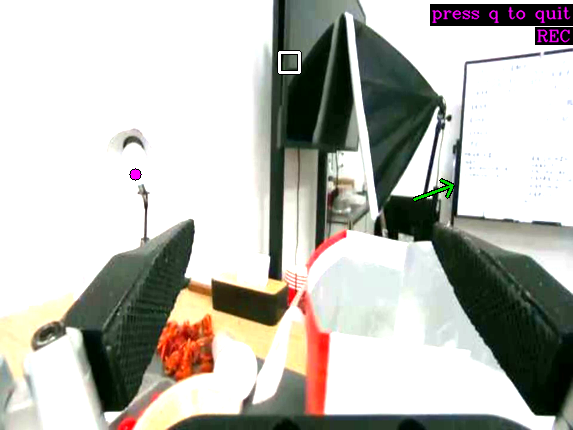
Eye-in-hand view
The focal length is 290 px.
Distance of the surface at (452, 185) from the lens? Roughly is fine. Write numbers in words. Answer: two hundred thirty-seven centimetres
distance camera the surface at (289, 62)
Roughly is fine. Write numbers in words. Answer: eighty-five centimetres
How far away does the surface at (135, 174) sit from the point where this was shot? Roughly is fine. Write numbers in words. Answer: eighty centimetres
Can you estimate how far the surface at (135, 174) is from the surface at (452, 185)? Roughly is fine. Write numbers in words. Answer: two hundred thirty-nine centimetres
